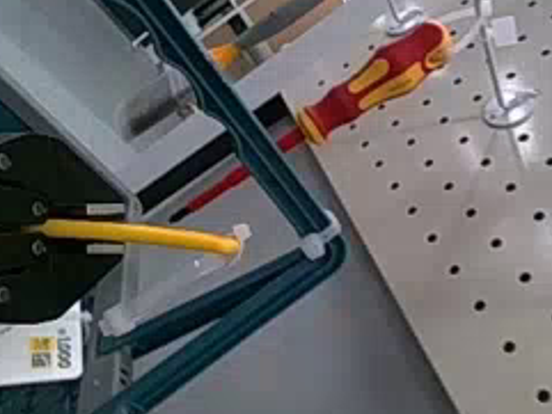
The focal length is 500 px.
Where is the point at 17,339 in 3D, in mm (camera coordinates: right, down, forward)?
(-111, 58, 222)

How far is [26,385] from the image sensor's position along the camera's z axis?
0.239 metres

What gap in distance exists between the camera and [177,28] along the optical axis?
0.140m

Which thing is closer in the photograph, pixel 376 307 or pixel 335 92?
pixel 335 92

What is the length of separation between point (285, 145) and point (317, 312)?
134 mm

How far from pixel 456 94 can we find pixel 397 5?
0.163 m

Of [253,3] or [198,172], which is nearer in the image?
[253,3]

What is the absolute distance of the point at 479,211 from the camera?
29.7cm

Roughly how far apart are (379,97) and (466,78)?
0.129 meters

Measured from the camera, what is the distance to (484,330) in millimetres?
253

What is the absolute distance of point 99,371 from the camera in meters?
0.217

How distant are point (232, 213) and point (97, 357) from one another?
0.271 m

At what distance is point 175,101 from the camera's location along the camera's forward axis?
0.435 metres

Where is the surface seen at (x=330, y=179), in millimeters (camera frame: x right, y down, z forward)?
(44, -22, 392)

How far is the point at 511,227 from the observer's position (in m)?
0.279

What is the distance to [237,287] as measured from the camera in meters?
0.206

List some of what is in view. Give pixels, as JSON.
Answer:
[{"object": "hoop handle", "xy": [257, 158]}, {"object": "thin yellow handle", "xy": [113, 236]}]

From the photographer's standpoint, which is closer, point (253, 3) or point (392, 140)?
point (392, 140)
